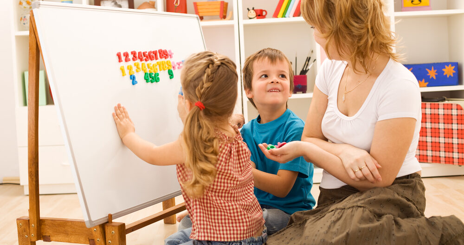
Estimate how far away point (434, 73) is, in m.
2.826
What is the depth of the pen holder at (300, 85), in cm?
284.2
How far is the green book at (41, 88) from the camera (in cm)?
282.8
